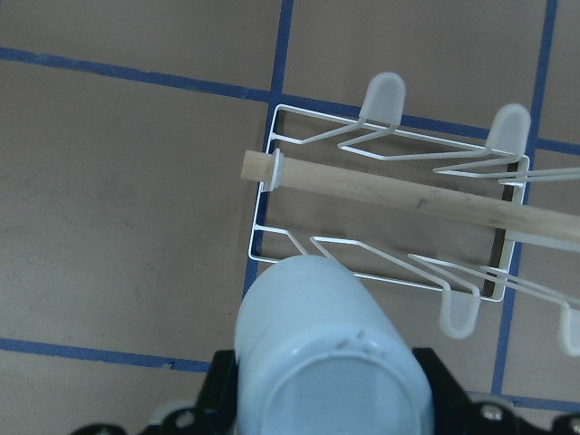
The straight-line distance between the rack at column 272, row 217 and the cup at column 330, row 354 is 25 centimetres.
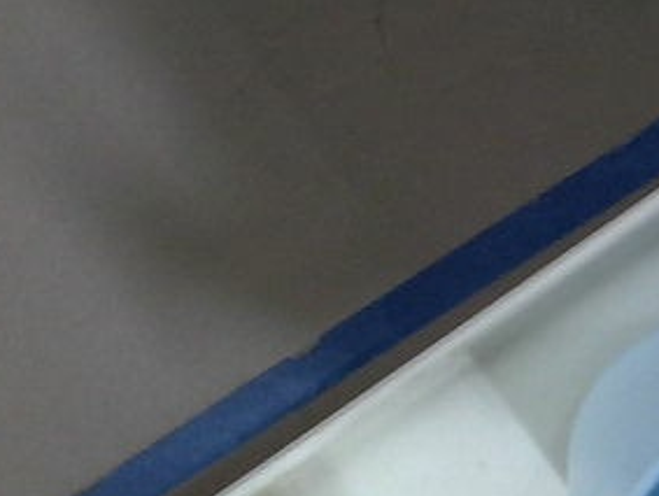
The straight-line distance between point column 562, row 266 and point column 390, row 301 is 3 centimetres.
